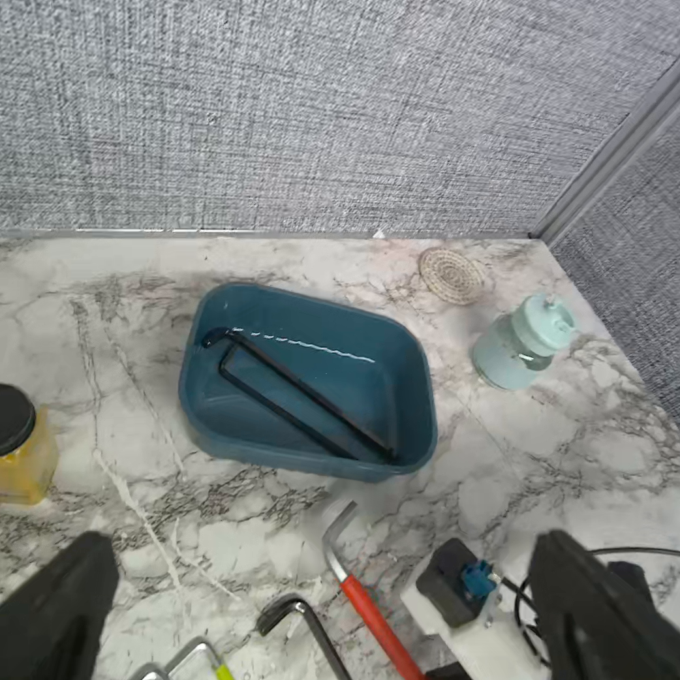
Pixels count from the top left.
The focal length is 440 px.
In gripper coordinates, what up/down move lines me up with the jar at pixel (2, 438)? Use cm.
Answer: Shift 10.1 cm down.
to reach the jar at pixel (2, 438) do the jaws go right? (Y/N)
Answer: N
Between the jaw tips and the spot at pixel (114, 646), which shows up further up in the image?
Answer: In the image, the jaw tips appear further up.
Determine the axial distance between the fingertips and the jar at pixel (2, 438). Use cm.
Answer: 14.1 cm along the approach axis.
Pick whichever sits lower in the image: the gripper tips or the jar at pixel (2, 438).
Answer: In the image, the gripper tips appear lower than the jar at pixel (2, 438).
